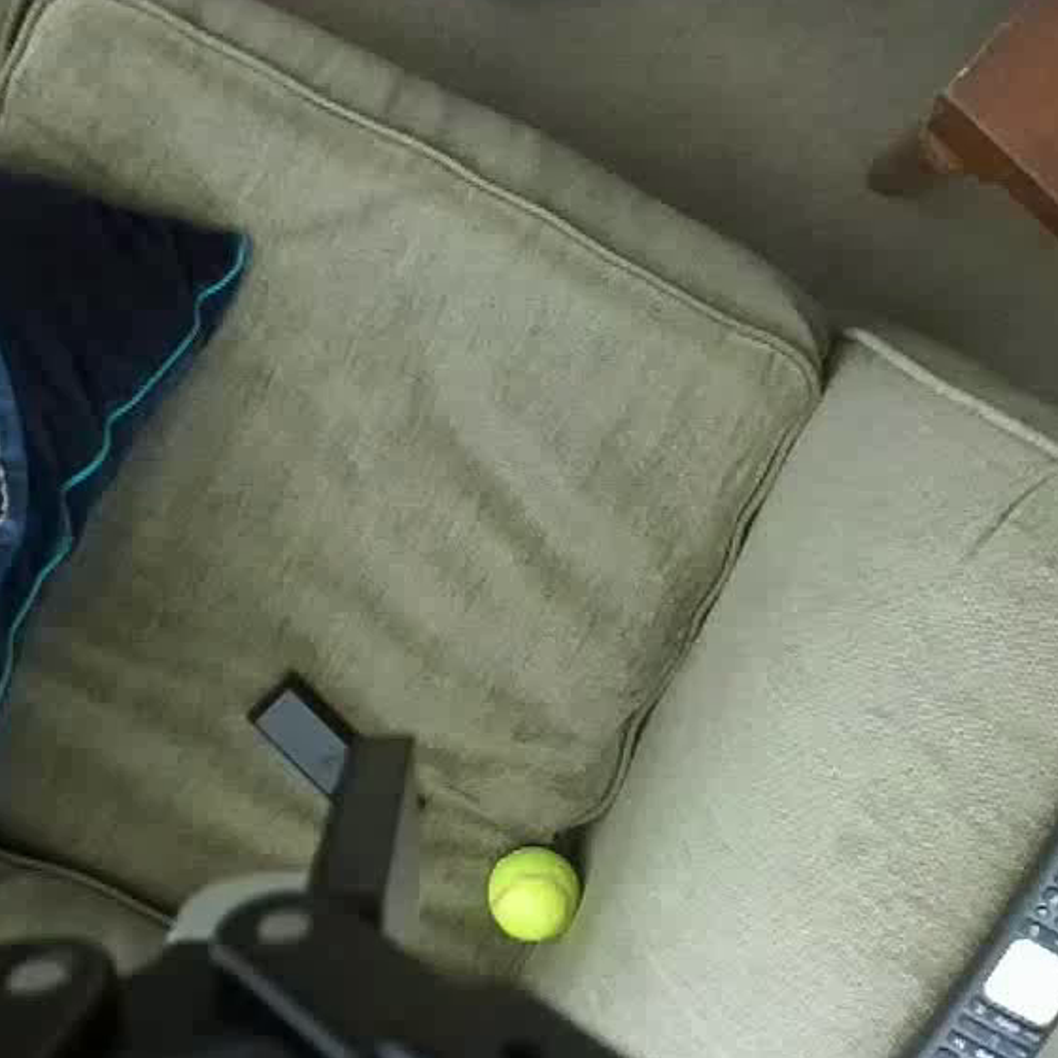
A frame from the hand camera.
Prompt: will need to grip the tennis ball at (533, 892), how wide is it
[meters] Answer in JSON.
Response: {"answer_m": 0.042}

